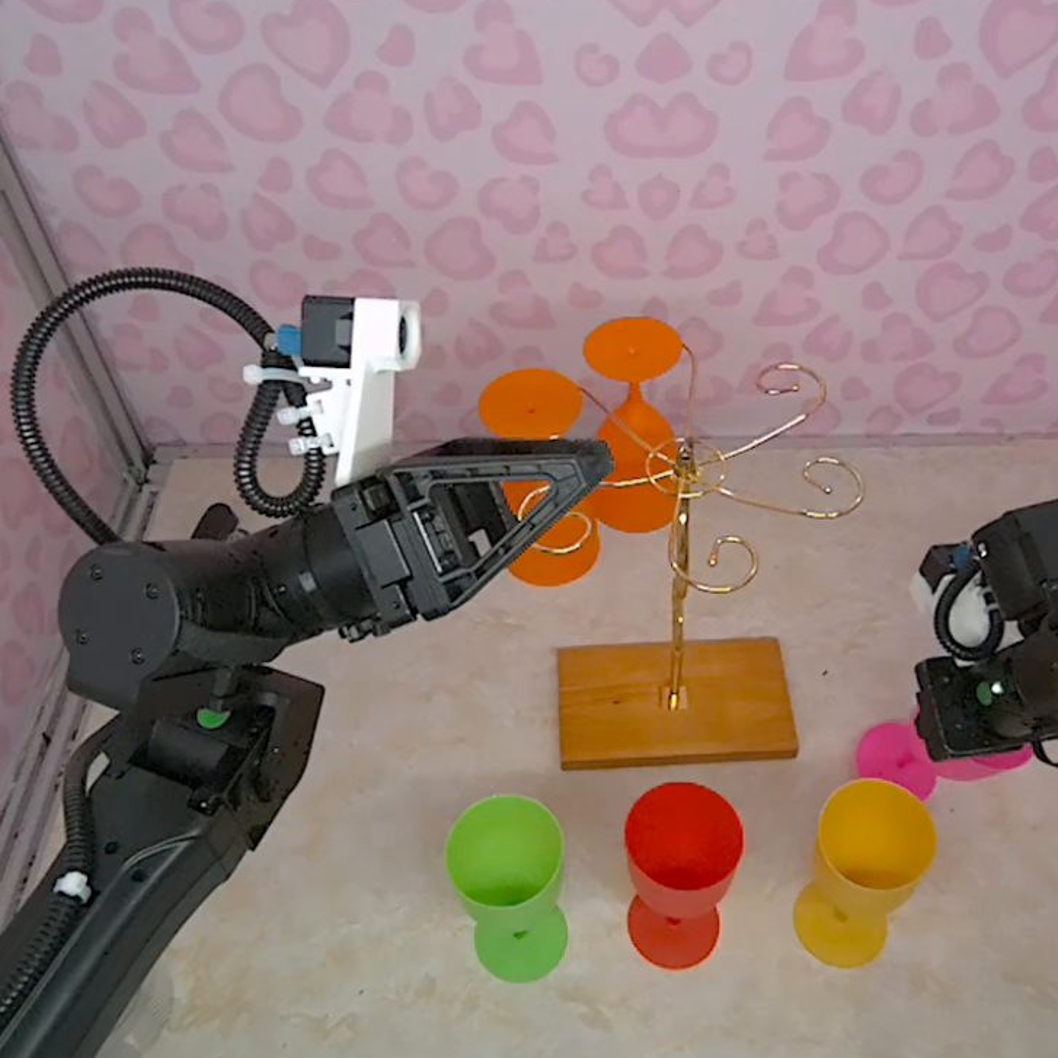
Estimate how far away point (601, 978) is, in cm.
86.4
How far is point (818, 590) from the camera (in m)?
1.102
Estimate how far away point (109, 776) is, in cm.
49.2
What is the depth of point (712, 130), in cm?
98.6
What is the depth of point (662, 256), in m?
1.081
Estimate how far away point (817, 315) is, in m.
1.138
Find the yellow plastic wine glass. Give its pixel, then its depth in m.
(875, 846), 0.809 m
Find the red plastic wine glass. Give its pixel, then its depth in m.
(686, 841), 0.783 m
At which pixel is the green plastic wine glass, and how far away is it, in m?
(505, 856), 0.812 m
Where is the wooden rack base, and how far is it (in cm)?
(737, 690), 100.4 cm
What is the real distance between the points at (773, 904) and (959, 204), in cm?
66.7
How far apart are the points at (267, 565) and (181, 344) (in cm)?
75.5
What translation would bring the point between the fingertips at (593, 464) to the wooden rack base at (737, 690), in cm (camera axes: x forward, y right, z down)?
52.1, 13.0, 17.2
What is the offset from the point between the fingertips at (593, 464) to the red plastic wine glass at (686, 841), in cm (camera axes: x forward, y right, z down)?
30.0, 6.5, 25.0
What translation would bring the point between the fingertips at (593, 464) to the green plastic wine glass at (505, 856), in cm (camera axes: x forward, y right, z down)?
32.9, -6.7, 26.9
